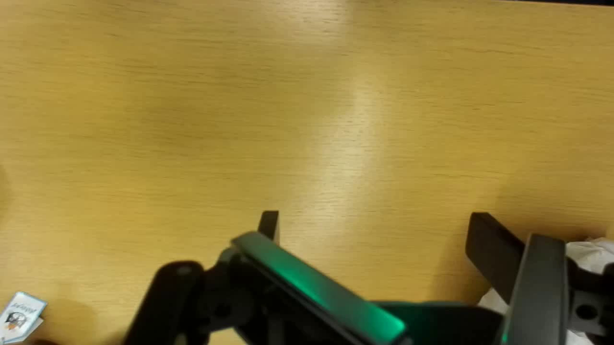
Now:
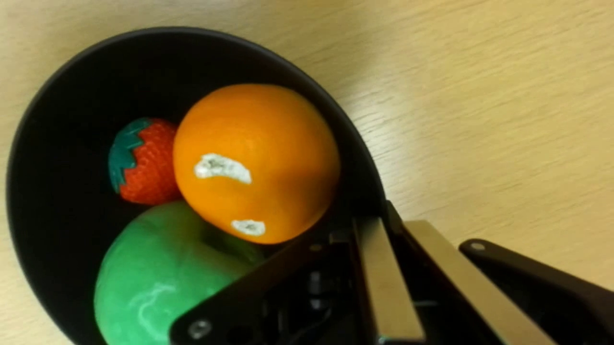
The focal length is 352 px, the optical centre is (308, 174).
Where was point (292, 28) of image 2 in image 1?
[225, 156]
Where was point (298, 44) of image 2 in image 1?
[225, 164]
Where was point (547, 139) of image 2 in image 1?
[353, 262]
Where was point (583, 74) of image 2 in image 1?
[382, 235]
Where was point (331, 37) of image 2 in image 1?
[245, 167]
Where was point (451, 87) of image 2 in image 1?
[305, 215]
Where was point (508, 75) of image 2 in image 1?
[339, 221]
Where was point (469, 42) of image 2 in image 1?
[322, 197]
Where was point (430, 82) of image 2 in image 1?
[294, 209]
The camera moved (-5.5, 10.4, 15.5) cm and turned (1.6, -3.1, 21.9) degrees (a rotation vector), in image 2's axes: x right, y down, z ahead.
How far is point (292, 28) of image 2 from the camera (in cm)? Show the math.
Match in image 1: (225, 156)
Lens distortion: small
With the camera's turn undone = (225, 156) rotated by (-1.6, 3.1, -21.9) degrees = (246, 194)
Disparity in y = 194 - 28 = 166 px
Pixels from centre = 194 - 174 = 20 px
Depth = (focal length · move down - pixels from centre · move ahead) / disparity = (352 · 10.4 - 20 · 15.5) / 166 = (3660.8 - 310) / 166 = 3350.8 / 166 = 20.2 cm
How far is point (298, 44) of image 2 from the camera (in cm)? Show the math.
Match in image 1: (225, 164)
Lens distortion: small
With the camera's turn undone = (225, 164) rotated by (-1.6, 3.1, -21.9) degrees = (248, 201)
Disparity in y = 201 - 44 = 157 px
Pixels from centre = 201 - 174 = 27 px
Depth = (focal length · move down - pixels from centre · move ahead) / disparity = (352 · 10.4 - 27 · 15.5) / 157 = (3660.8 - 418.5) / 157 = 3242.3 / 157 = 20.7 cm
